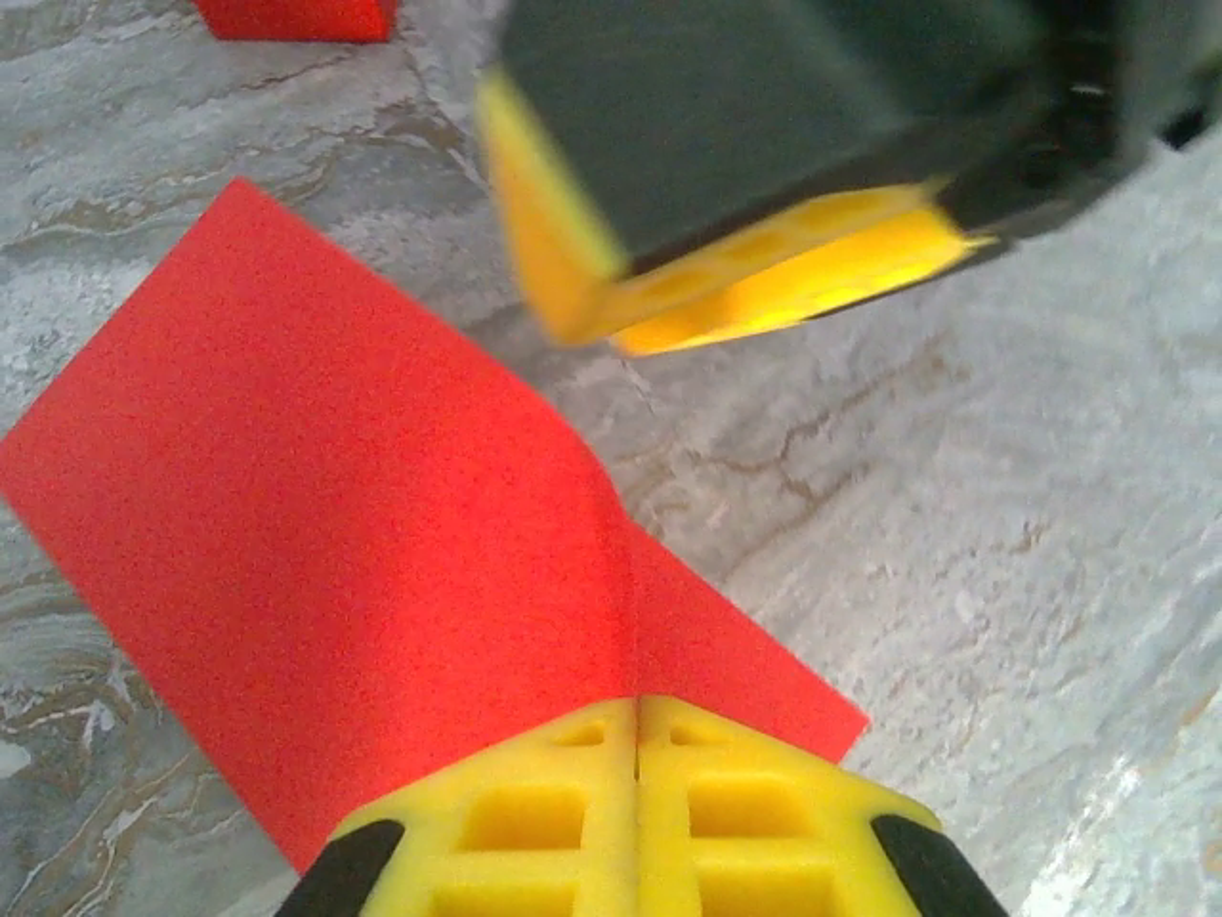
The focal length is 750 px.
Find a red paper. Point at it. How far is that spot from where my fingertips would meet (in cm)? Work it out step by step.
Where the fingertips would meet: pixel (631, 741), depth ≈ 9.3 cm
Red paper: pixel (367, 564), depth ≈ 16.6 cm
Forward = object depth − fingertip depth = 16.6 − 9.3 = 7.3 cm
Right of the fingertips ≈ -5.8 cm
Down from the fingertips ≈ -1.2 cm
Total distance = √(forward² + right² + down²) = √(7.3² + (-5.8)² + (-1.2)²) = 9.4 cm
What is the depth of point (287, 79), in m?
0.24
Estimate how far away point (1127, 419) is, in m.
0.19
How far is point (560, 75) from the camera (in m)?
0.09
